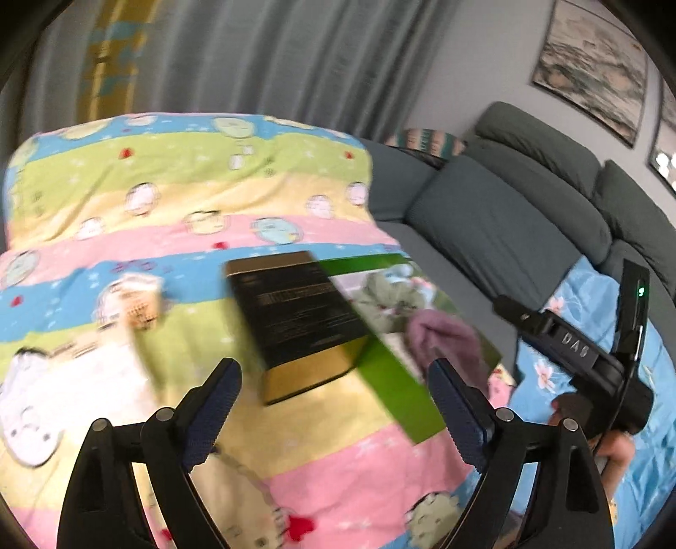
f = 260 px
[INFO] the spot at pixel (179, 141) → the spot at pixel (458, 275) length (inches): 32
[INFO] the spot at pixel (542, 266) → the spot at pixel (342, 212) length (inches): 24
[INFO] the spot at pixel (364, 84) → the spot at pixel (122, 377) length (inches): 54
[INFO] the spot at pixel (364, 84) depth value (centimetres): 97
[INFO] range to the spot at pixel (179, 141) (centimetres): 41
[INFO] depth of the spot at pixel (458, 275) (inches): 29
